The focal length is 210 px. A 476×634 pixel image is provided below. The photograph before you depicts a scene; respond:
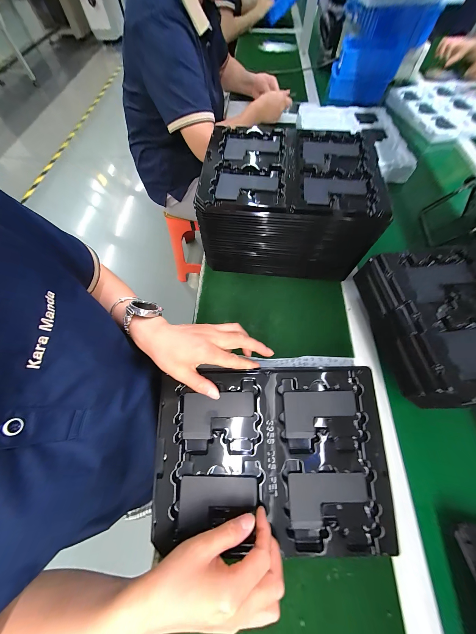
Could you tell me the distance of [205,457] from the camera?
0.872ft

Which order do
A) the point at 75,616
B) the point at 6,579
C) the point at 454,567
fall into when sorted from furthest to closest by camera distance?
the point at 454,567
the point at 75,616
the point at 6,579

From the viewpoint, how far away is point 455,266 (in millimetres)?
308

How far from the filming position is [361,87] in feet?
2.537

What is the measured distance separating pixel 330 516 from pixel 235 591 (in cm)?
13.3

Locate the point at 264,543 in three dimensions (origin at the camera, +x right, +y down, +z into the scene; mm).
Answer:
(28, 237, 217)

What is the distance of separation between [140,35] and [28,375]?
722 millimetres

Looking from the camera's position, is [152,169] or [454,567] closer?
[454,567]

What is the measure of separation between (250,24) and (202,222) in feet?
5.786

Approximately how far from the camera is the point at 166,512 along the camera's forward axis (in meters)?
0.248

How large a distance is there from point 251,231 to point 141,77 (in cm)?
56.2

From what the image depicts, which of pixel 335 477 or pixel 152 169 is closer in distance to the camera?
pixel 335 477

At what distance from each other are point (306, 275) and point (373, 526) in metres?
0.381

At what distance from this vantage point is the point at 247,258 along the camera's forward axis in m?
0.409

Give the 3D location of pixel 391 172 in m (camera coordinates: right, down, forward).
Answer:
(0.420, -0.395, 0.570)

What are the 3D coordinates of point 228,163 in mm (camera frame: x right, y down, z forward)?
(-16, -259, 351)

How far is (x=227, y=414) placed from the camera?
0.936 feet

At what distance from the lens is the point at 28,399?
16.8cm

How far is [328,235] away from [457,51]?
4.039 feet

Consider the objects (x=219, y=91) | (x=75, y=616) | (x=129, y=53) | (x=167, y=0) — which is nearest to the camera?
(x=75, y=616)

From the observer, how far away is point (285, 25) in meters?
1.151

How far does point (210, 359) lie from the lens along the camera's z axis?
0.884ft

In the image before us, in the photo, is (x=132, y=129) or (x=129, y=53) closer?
(x=129, y=53)
